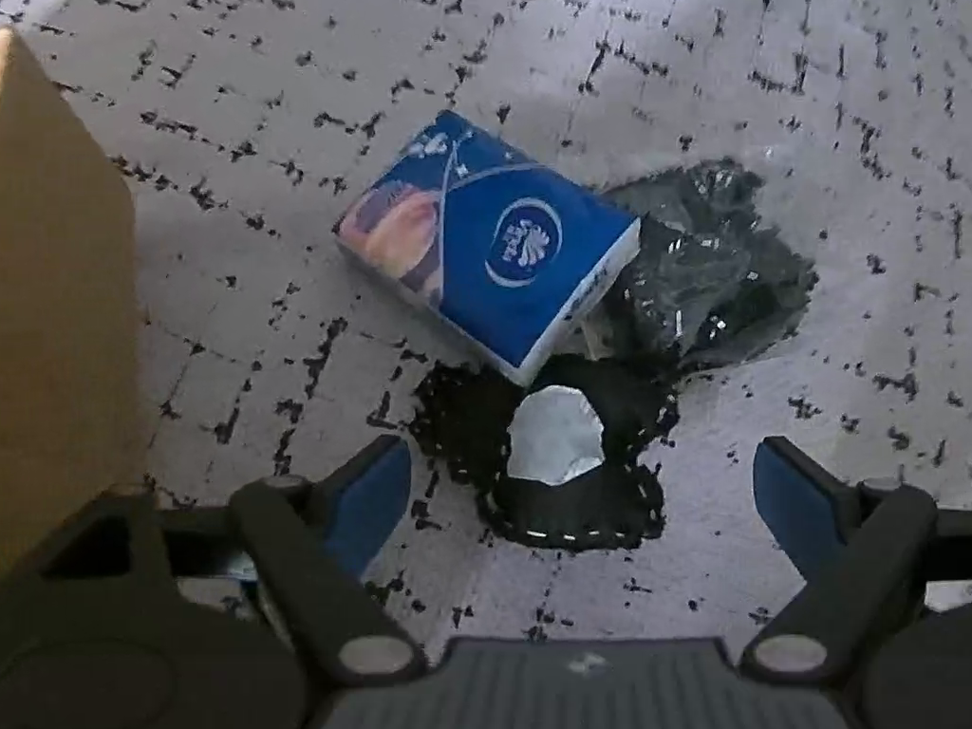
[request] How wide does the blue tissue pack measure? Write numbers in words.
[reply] Forty-seven millimetres.
